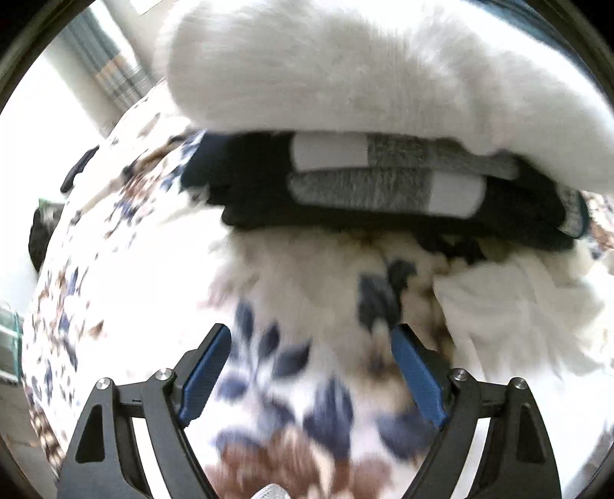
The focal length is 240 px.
- whats closer to the camera point [357, 362] or point [264, 161]
Format: JSON
- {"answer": "point [264, 161]"}
- Which is the closer of the two, point [354, 451] or point [238, 294]? Format: JSON
- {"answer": "point [354, 451]"}
- Which object has the greater depth, point [480, 258] or point [352, 191]? Format: JSON
- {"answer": "point [480, 258]"}
- What's the camera depth reading for point [421, 325] (cm)? Format: JSON
- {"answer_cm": 12.4}
- How far is it from point [264, 161] over to point [357, 362] (cm)? Format: JSON
- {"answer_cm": 11.8}
- need distance point [352, 191] to point [354, 451]
Use cm. Format: JSON
- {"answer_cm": 14.5}
